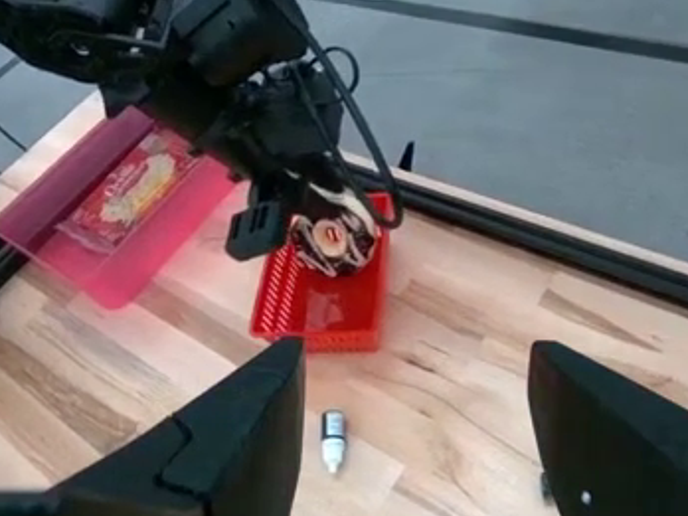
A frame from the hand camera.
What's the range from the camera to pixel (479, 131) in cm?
193.2 centimeters
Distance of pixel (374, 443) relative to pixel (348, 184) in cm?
21.8 centimeters
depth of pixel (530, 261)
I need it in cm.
59.1 centimeters
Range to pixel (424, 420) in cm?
52.6 centimeters
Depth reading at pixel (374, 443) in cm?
52.4 centimeters
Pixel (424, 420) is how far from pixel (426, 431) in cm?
1.1 centimeters
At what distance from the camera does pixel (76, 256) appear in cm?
73.6 centimeters
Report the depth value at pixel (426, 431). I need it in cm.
51.9 centimeters
